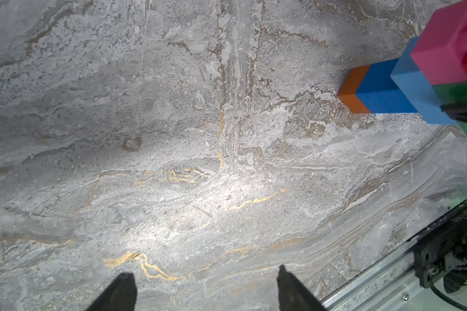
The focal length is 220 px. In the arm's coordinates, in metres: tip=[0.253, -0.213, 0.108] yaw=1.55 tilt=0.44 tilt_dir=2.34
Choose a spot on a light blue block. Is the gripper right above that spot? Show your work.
Light blue block: at (406, 81)
Going straight down, the gripper lands at: (172, 207)
Error right in the picture: about 0.159 m
Error up in the picture: about 0.094 m
Picture right, in the arm's axes = (cos(yaw), sin(yaw)) = (cos(1.55), sin(1.55)) = (0.021, 1.000)
Picture up, in the arm's axes = (-sin(yaw), cos(yaw)) = (-1.000, 0.021)
Move = error right * picture right + error up * picture up = 0.159 * (0.021, 1.000) + 0.094 * (-1.000, 0.021) = (-0.091, 0.161) m
Target = tip + move = (0.253, -0.213) + (-0.091, 0.161) = (0.162, -0.052) m
Distance to move = sqrt((-0.091)^2 + 0.161^2) = 0.185 m
Lined up (within 0.02 m)? 0.185 >= 0.02, so no
